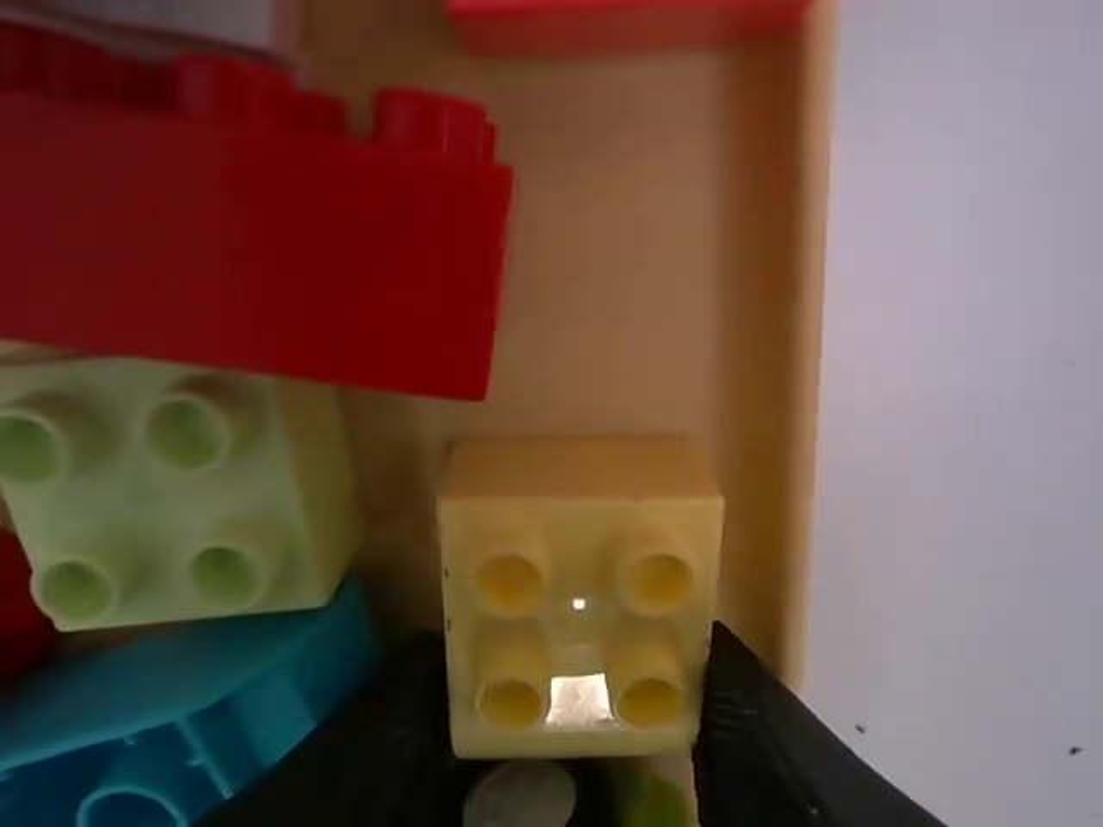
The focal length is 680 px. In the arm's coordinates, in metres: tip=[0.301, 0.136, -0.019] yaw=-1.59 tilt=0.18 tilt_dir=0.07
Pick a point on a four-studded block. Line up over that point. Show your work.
Four-studded block: pixel (583, 628)
Going straight down, the gripper lands at: (569, 664)
Error right in the picture: about 0.002 m
Error up in the picture: about 0.015 m
Picture right, in the arm's axes = (cos(yaw), sin(yaw)) = (cos(-1.59), sin(-1.59)) = (-0.019, -1.000)
Picture up, in the arm's axes = (-sin(yaw), cos(yaw)) = (1.000, -0.019)
Move = error right * picture right + error up * picture up = 0.002 * (-0.019, -1.000) + 0.015 * (1.000, -0.019) = (0.015, -0.002) m
Goal = tip + move = (0.301, 0.136) + (0.015, -0.002) = (0.316, 0.134) m
Length of the move = sqrt(0.015^2 + (-0.002)^2) = 0.015 m
Lined up before the move (within 0.02 m)? 0.015 < 0.02, so yes
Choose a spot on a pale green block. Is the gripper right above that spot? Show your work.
Pale green block: pixel (173, 486)
Going straight down, the gripper lands at: (569, 664)
Error right in the picture: about -0.042 m
Error up in the picture: about 0.033 m
Picture right, in the arm's axes = (cos(yaw), sin(yaw)) = (cos(-1.59), sin(-1.59)) = (-0.019, -1.000)
Picture up, in the arm's axes = (-sin(yaw), cos(yaw)) = (1.000, -0.019)
Move = error right * picture right + error up * picture up = -0.042 * (-0.019, -1.000) + 0.033 * (1.000, -0.019) = (0.034, 0.041) m
Goal = tip + move = (0.301, 0.136) + (0.034, 0.041) = (0.335, 0.177) m
Length of the move = sqrt(0.034^2 + 0.041^2) = 0.053 m
Lined up (within 0.02 m)? 0.053 >= 0.02, so no
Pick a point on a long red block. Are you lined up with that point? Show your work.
Long red block: pixel (261, 250)
Going straight down, the gripper lands at: (569, 664)
Error right in the picture: about -0.024 m
Error up in the picture: about 0.058 m
Picture right, in the arm's axes = (cos(yaw), sin(yaw)) = (cos(-1.59), sin(-1.59)) = (-0.019, -1.000)
Picture up, in the arm's axes = (-sin(yaw), cos(yaw)) = (1.000, -0.019)
Move = error right * picture right + error up * picture up = -0.024 * (-0.019, -1.000) + 0.058 * (1.000, -0.019) = (0.058, 0.023) m
Goal = tip + move = (0.301, 0.136) + (0.058, 0.023) = (0.359, 0.159) m
Length of the move = sqrt(0.058^2 + 0.023^2) = 0.062 m
Lined up (within 0.02 m)? 0.062 >= 0.02, so no
